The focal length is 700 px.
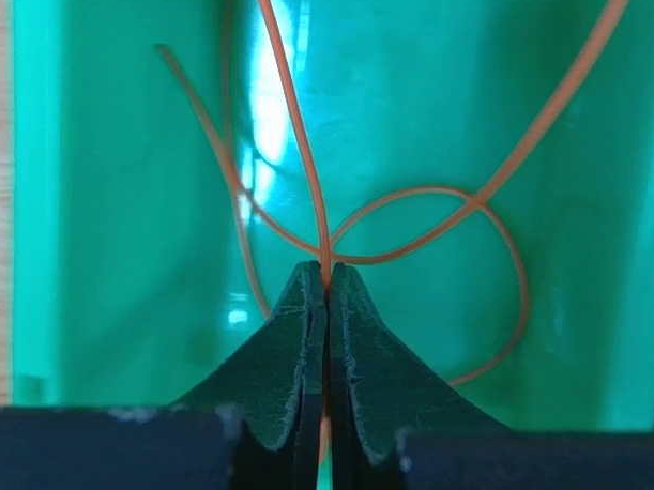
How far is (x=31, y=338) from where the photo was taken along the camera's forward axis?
133mm

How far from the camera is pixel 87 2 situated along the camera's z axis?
0.406 ft

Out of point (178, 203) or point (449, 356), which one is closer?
point (178, 203)

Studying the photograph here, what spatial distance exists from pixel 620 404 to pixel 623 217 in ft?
0.106

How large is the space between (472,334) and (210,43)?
111mm

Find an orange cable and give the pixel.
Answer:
[286,78]

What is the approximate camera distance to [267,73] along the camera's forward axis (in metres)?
0.192

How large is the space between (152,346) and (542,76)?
0.406 feet

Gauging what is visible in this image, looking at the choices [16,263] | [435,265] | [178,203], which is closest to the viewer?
[16,263]

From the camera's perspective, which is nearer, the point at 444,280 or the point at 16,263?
the point at 16,263

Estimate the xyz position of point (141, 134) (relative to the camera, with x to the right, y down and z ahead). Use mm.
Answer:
(-42, -25, 155)

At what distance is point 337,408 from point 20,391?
3.25 inches

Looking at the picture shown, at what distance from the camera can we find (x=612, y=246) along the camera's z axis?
12.4 centimetres

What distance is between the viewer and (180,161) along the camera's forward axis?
0.178 metres

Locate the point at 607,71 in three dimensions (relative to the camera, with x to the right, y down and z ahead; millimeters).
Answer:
(57, -36, 139)

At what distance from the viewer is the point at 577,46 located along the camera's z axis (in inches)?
6.76

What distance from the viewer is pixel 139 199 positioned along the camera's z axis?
159 millimetres

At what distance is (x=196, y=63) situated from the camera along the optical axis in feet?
0.585
